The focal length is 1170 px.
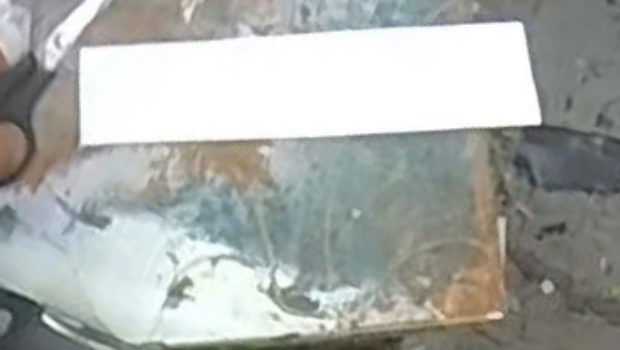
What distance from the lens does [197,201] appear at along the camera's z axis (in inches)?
25.11

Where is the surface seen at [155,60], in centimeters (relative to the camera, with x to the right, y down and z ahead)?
(-8.7, -6.4, 65.3)

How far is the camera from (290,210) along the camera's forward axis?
63.6 centimetres

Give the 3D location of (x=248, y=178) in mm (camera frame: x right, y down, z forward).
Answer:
(-33, 2, 640)

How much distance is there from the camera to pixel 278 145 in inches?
25.27

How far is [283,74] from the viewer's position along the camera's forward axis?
64.7cm

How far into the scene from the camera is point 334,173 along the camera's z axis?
2.092ft

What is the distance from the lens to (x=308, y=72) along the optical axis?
2.120ft

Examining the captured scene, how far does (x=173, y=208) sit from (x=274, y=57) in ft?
0.330

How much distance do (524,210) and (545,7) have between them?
0.257m

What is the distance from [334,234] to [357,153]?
0.149ft

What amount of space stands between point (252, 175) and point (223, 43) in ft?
0.252

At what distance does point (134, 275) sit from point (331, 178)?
0.117m

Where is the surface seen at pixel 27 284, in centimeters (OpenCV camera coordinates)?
(-15.0, 5.7, 62.7)

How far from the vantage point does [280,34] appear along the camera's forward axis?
0.656 meters

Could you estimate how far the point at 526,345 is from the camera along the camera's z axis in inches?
53.61

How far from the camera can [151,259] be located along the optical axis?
631 mm
